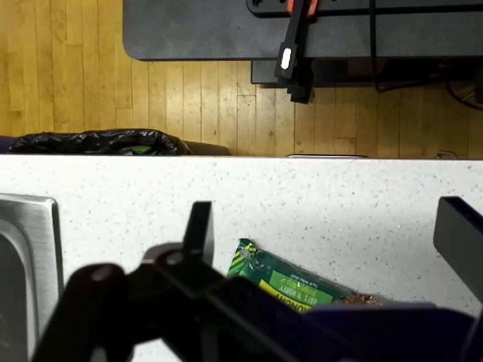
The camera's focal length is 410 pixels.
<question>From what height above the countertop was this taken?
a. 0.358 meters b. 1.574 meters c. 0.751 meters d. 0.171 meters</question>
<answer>a</answer>
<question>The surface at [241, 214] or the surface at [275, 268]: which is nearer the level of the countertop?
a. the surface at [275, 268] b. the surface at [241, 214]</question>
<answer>b</answer>
